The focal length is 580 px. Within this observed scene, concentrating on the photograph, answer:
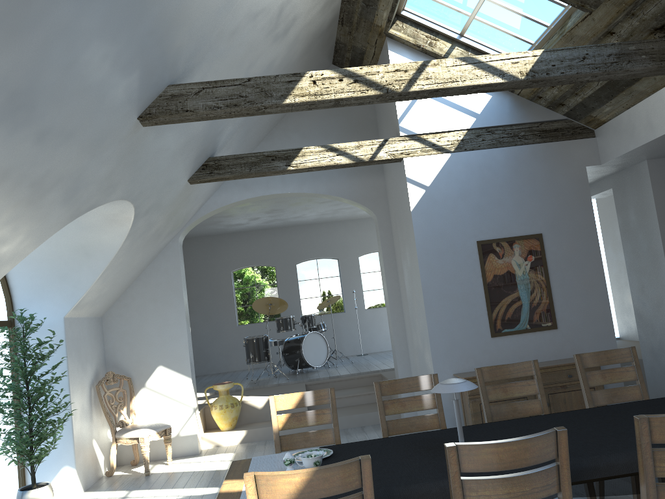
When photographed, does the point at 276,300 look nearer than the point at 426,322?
No

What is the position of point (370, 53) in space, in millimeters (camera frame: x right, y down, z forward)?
(461, -2376, 6988)

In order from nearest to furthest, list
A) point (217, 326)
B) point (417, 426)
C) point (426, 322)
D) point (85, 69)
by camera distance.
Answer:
point (85, 69) < point (417, 426) < point (426, 322) < point (217, 326)

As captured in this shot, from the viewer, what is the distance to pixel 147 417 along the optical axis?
7.06 metres

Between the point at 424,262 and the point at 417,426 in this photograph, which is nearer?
the point at 417,426

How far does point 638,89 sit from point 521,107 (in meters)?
1.27

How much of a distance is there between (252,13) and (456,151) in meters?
2.82

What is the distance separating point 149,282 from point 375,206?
9.96 feet

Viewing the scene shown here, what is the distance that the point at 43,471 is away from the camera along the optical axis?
5.82 m

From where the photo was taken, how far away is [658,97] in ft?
17.6

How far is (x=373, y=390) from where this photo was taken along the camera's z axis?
835 centimetres

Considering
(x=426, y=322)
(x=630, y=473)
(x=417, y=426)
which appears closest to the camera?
(x=630, y=473)

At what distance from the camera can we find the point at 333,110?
25.1 feet

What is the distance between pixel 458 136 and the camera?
21.0 ft

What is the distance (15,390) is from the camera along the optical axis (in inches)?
205

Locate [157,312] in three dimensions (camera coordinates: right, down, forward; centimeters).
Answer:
(-219, 79, 721)

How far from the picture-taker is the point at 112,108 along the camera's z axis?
12.5 ft

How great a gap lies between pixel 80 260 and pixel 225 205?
205cm

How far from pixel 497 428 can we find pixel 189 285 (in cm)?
986

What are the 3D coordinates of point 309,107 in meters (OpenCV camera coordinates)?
(-0.18, -1.09, 4.41)

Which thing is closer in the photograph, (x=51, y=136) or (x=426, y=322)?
(x=51, y=136)

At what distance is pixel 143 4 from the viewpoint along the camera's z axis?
3276 millimetres

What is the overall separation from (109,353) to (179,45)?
4481mm
